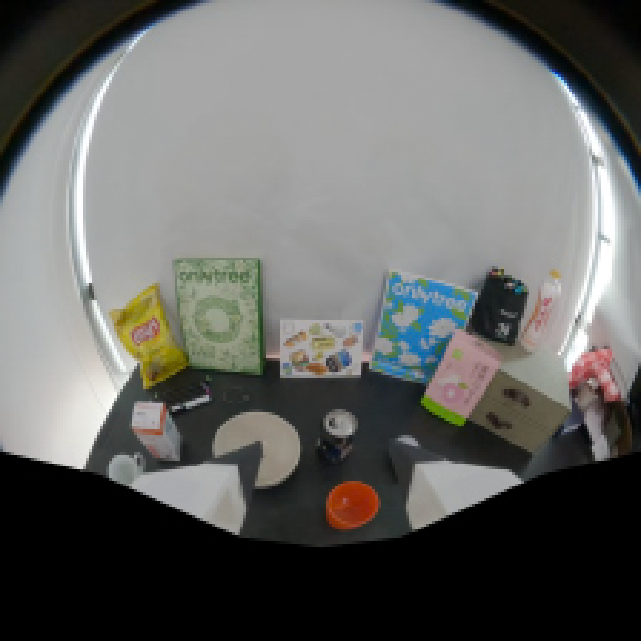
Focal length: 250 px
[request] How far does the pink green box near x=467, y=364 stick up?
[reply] About 18.6 centimetres.
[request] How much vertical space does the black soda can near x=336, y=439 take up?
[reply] About 11.5 centimetres.
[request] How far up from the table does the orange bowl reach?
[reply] About 8.7 centimetres.
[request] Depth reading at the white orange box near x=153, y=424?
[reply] About 31.2 centimetres.
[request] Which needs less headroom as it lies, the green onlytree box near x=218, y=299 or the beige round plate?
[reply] The beige round plate.
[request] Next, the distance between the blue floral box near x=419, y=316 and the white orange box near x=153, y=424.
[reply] About 57.7 centimetres.
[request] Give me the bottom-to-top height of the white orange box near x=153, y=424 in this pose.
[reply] About 12.6 centimetres.
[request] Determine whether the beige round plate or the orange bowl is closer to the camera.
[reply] The orange bowl.
